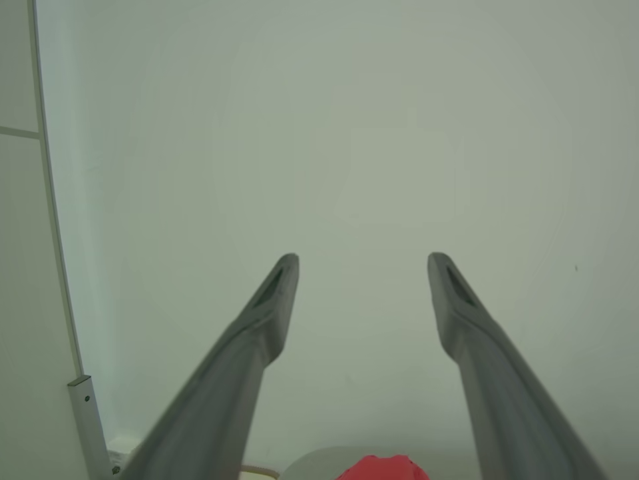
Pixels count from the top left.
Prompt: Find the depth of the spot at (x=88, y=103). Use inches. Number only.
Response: 25.2

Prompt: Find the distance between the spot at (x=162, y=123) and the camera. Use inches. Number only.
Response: 23.6

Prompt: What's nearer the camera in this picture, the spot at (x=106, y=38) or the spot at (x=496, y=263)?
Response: spot at (x=496, y=263)

